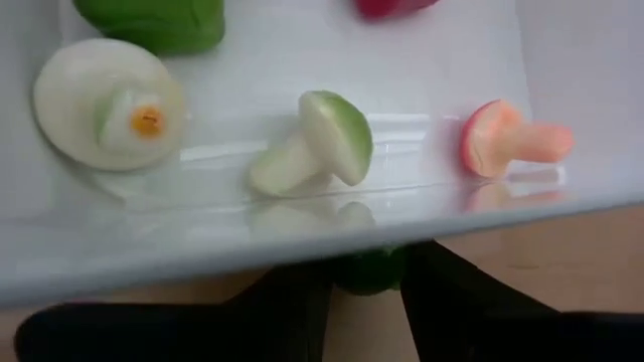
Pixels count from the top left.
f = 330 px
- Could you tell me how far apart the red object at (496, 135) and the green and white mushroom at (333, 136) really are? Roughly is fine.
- 7 cm.
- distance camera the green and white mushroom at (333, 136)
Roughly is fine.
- 9 cm.
